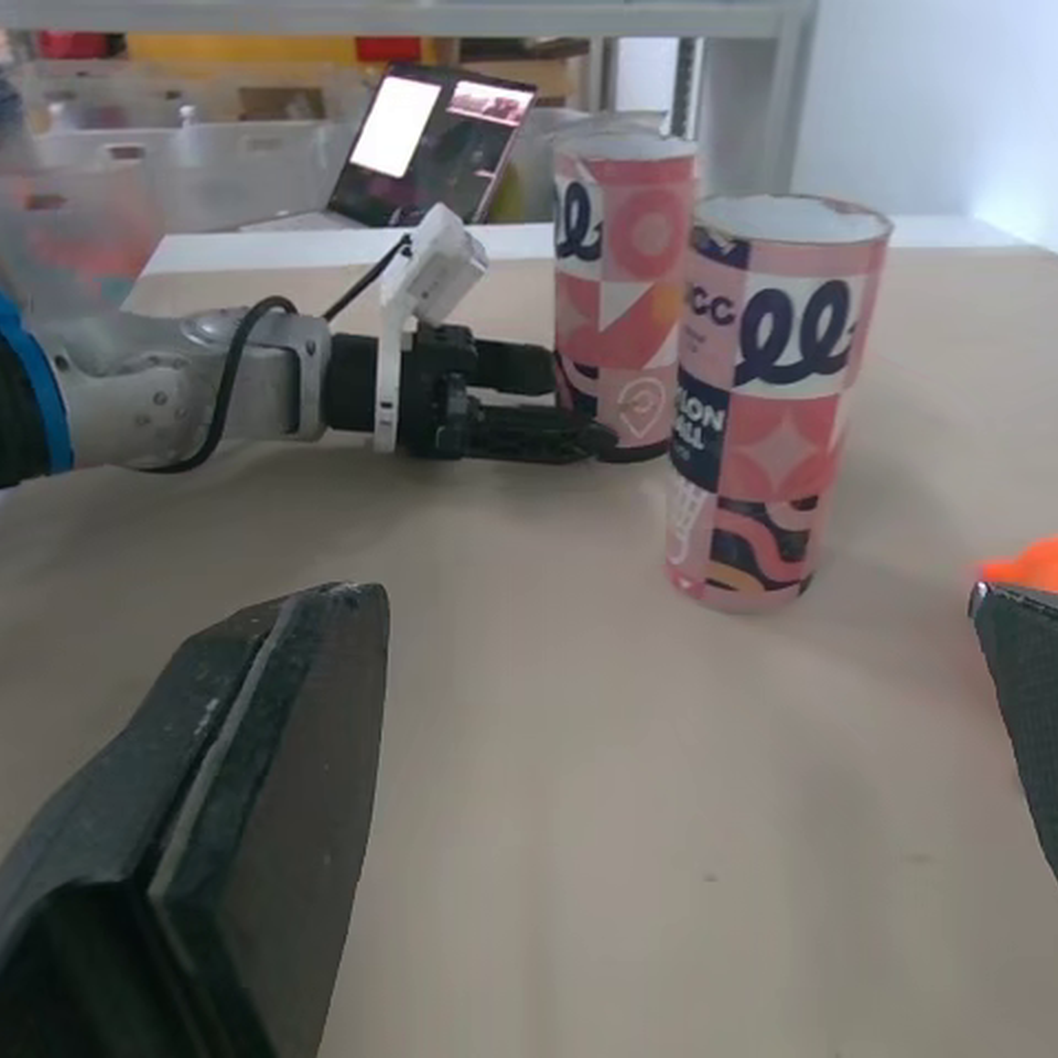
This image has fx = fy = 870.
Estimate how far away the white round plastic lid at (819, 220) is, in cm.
30.2
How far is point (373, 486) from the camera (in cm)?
42.5
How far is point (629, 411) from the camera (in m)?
0.43
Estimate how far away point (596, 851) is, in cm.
25.6
